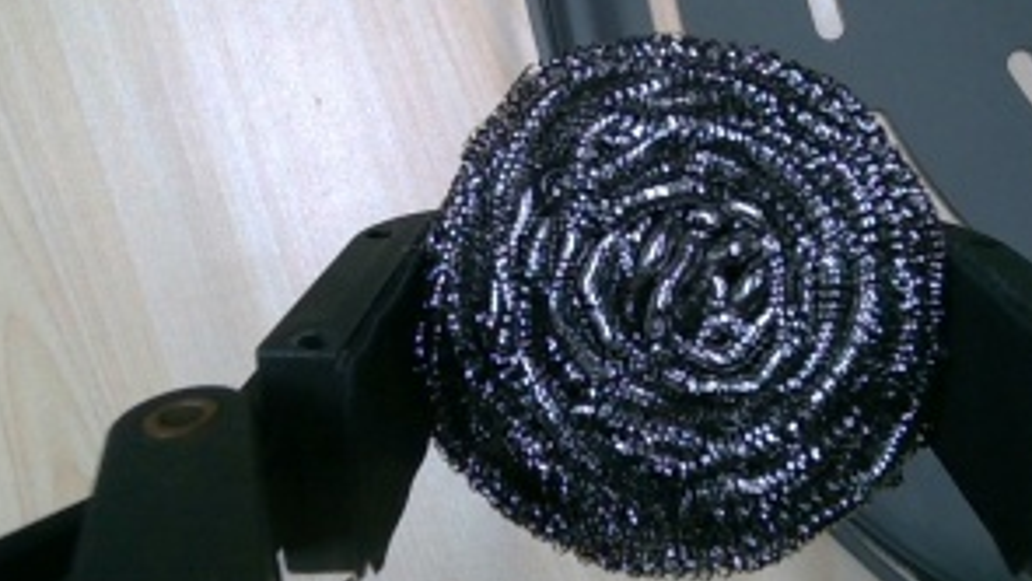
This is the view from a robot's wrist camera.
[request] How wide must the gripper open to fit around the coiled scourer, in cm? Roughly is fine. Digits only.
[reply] 5
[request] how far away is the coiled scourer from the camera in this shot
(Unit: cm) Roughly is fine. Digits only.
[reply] 8
